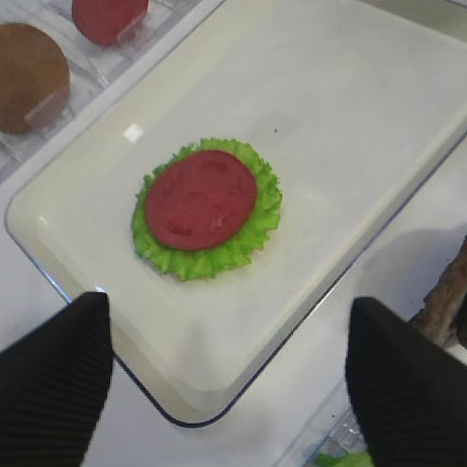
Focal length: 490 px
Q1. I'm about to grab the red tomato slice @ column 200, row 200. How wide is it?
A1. Approximately 8.2 cm.

